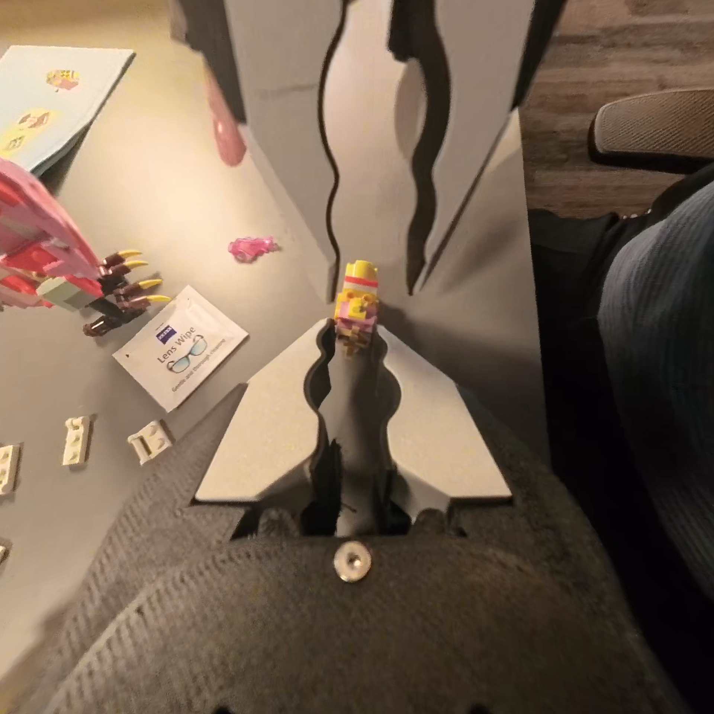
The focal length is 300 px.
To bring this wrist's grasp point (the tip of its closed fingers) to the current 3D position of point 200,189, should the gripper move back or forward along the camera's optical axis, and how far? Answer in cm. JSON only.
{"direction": "forward", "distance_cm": 4.7}

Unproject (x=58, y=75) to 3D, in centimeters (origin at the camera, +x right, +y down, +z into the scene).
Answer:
(-24.7, -23.3, 24.8)

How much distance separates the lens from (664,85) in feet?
3.506

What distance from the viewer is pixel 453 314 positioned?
16.0cm

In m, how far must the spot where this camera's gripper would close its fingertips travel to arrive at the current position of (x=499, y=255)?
0.092

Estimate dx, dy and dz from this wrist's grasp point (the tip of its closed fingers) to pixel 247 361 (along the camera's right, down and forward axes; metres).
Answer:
(-0.058, 0.018, 0.007)

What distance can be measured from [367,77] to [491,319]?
209 millimetres

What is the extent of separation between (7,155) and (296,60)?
11.07 inches

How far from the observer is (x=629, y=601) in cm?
16.9

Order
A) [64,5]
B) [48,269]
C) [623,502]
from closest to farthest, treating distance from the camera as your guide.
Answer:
1. [48,269]
2. [623,502]
3. [64,5]

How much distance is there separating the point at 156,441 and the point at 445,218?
0.523 feet

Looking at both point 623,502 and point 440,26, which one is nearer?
point 440,26

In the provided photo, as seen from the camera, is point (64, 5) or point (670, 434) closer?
point (670, 434)

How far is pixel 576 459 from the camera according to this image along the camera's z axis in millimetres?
190

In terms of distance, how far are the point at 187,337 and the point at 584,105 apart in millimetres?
1565

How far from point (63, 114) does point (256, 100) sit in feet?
0.937

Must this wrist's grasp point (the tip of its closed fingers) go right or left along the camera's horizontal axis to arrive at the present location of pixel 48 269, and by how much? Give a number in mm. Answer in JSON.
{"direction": "left", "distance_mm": 130}

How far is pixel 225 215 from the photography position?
0.191m

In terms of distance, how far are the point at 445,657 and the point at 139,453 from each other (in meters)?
0.156

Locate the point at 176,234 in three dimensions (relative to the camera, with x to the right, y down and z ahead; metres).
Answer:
(-0.114, -0.077, 0.189)

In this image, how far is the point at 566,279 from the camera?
0.235m

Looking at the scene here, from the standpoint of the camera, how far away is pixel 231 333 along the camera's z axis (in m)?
0.163

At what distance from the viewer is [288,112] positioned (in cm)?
7.5

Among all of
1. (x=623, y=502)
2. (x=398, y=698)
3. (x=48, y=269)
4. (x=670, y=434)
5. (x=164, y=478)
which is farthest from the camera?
(x=623, y=502)

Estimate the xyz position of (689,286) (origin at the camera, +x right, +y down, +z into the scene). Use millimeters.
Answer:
(172, -36, 155)

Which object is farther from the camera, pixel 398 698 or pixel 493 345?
pixel 493 345

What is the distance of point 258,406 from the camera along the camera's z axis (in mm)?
87
